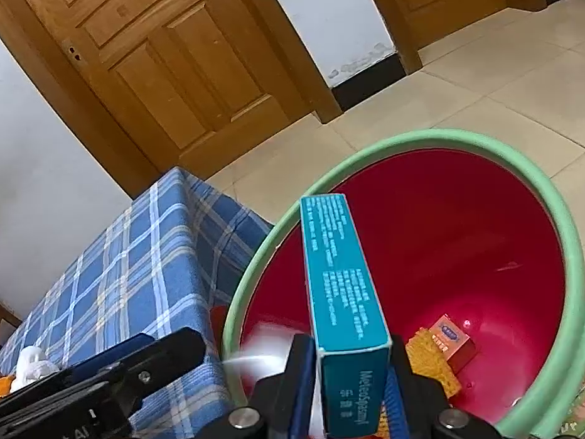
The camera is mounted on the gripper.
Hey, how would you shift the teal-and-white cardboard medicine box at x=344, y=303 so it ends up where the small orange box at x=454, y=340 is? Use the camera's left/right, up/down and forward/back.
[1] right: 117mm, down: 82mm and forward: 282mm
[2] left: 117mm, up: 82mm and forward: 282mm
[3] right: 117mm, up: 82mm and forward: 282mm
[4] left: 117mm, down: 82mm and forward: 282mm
1

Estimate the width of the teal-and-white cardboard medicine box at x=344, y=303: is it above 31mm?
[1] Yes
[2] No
2

